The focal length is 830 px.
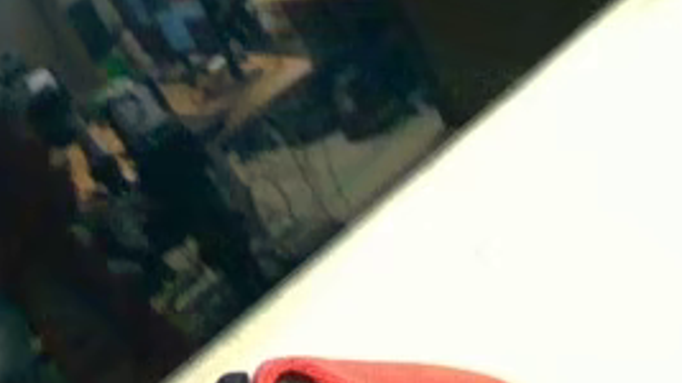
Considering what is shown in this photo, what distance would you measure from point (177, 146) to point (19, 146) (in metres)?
0.10

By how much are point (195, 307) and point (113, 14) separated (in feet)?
0.67

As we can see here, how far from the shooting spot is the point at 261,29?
560mm

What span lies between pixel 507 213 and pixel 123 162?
10.90 inches

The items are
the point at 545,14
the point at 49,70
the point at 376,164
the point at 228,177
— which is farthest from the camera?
the point at 545,14

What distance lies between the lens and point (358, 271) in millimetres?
574

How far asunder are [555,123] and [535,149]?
0.087ft

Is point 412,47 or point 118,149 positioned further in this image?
point 412,47

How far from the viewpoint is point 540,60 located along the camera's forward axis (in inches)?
26.35

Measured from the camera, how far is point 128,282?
543 mm

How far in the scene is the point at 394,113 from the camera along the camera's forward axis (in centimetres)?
61.6

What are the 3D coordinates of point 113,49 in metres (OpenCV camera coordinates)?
(-0.146, -0.091, 0.517)

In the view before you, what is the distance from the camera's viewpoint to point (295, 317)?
56.2cm

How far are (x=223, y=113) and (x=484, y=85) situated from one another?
0.21 m

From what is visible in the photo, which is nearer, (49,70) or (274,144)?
(49,70)

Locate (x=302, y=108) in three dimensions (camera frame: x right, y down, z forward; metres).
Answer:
(-0.028, -0.059, 0.582)

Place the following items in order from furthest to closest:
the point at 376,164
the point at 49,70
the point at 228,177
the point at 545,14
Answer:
the point at 545,14, the point at 376,164, the point at 228,177, the point at 49,70

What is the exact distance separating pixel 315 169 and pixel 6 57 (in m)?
0.22

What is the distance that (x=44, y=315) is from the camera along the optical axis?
20.56 inches

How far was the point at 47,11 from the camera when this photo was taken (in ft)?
1.62

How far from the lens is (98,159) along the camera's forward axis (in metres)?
0.52

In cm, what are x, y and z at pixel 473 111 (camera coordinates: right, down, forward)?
(10.0, -6.3, 64.6)
